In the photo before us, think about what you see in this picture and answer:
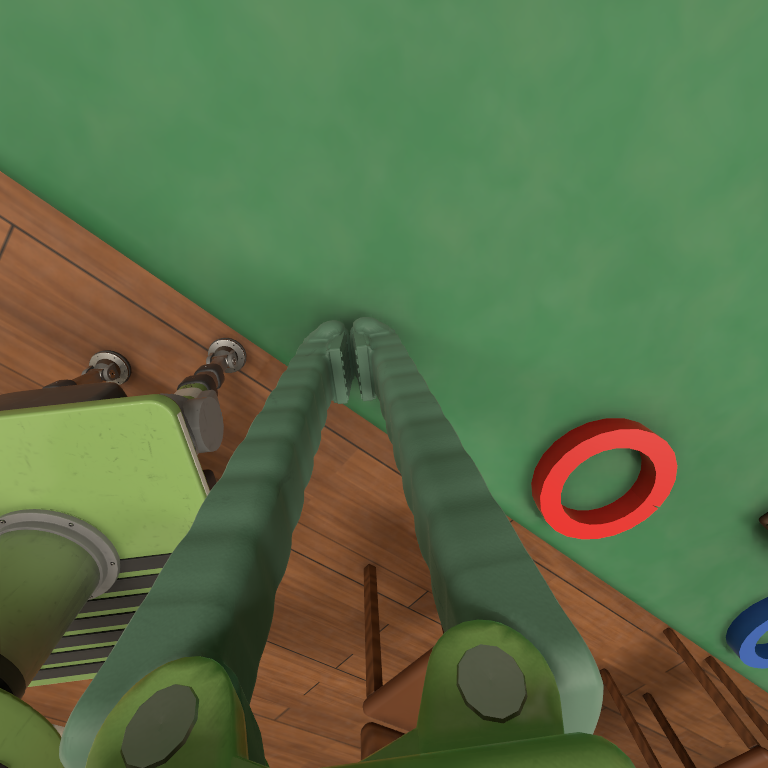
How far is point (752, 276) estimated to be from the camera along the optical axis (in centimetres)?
24.1

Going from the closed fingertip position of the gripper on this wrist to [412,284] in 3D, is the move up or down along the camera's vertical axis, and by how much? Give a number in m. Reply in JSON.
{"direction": "up", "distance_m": 0.042}

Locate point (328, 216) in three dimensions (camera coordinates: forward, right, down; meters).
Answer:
(0.209, -0.031, -0.094)

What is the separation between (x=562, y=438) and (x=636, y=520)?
101 mm

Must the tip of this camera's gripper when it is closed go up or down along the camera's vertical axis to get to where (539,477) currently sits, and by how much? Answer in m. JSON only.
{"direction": "down", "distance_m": 0.091}

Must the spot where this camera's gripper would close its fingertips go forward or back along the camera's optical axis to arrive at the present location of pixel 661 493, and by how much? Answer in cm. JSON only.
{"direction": "forward", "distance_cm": 6.0}

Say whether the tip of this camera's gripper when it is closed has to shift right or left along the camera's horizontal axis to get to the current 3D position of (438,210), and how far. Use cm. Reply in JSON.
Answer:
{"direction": "right", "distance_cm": 5.1}

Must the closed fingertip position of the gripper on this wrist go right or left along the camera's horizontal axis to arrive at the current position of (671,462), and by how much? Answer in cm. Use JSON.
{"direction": "right", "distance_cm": 23.5}

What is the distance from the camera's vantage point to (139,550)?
0.60m

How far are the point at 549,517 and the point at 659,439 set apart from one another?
0.321 ft

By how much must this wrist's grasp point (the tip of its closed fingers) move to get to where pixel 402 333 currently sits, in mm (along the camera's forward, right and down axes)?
(8, 32, -14)

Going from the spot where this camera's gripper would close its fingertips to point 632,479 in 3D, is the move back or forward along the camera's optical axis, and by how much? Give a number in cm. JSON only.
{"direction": "forward", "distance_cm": 7.3}

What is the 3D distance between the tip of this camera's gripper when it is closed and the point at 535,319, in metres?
0.12

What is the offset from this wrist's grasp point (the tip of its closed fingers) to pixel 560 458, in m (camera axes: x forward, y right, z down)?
(0.040, 0.148, 0.073)

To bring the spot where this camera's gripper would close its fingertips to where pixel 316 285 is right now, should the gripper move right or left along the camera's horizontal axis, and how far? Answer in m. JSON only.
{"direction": "left", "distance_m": 0.021}

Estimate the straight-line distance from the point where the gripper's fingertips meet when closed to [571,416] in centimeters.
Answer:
17.0

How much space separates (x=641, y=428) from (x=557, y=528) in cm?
10.1

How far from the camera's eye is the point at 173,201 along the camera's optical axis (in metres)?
0.20

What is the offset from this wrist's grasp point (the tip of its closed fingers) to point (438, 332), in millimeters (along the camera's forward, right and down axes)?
(10, 55, -14)

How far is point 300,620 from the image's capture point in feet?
4.86
